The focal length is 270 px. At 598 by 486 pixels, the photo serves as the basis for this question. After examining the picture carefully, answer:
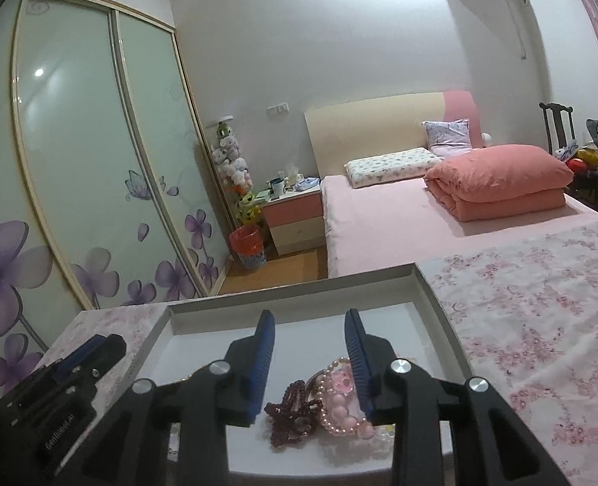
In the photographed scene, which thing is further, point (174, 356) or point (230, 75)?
point (230, 75)

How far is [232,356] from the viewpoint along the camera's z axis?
82 millimetres

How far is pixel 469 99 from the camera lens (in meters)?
1.680

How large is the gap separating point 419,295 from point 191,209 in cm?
180.2

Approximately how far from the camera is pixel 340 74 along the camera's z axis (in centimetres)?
180.7

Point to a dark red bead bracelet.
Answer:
(290,416)

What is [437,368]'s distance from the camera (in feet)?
0.599

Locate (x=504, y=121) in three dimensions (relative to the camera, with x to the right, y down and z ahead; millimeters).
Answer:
(1923, -1184, 1741)

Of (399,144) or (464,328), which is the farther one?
(399,144)

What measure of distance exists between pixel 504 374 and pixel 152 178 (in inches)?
66.10

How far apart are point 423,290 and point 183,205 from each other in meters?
1.735

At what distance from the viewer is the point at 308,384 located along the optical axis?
19.9cm

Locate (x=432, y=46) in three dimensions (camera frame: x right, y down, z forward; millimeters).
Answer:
(1121, -1715, 1583)

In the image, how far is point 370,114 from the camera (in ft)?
6.122

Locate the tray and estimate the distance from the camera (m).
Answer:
[433, 306], 0.220 m

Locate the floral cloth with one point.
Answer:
(547, 317)

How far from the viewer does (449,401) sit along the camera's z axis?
57mm

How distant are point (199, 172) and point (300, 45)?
134.6 cm

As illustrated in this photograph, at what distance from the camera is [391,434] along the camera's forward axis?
141 millimetres

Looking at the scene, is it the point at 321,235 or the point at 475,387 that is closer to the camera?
the point at 475,387
